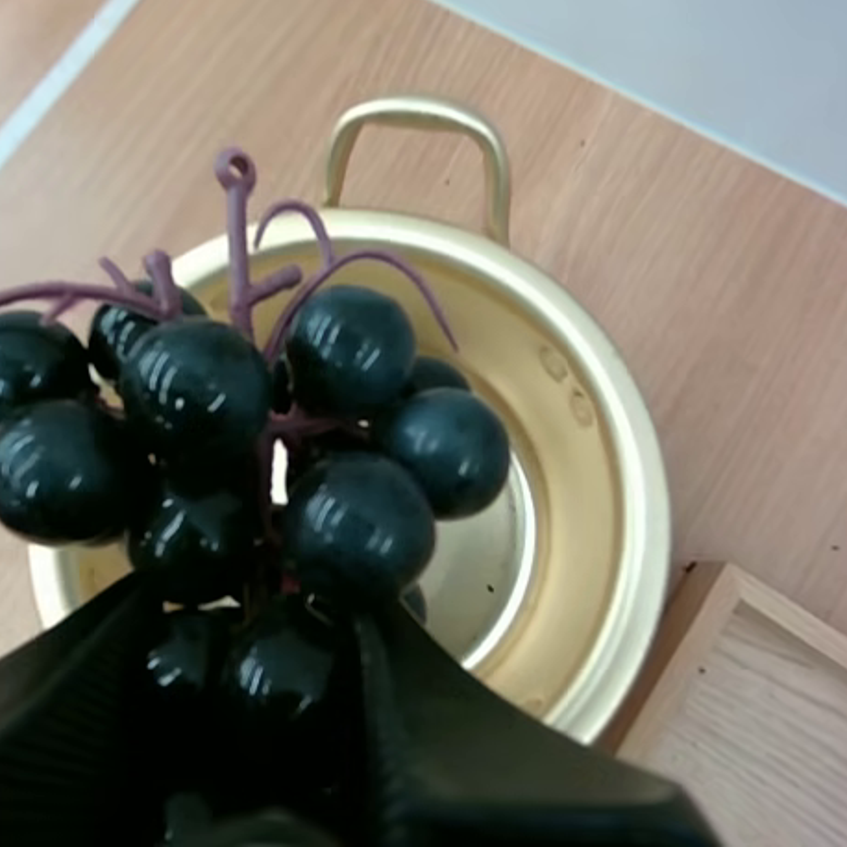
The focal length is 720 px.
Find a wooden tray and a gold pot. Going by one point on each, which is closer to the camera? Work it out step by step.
Wooden tray: pixel (781, 722), depth ≈ 22.1 cm
Gold pot: pixel (583, 494), depth ≈ 19.5 cm
Comparison: 19.5 < 22.1
Closer to the camera: gold pot
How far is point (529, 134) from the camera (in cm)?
28.7
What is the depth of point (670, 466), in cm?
25.0
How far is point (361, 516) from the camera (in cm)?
9.7
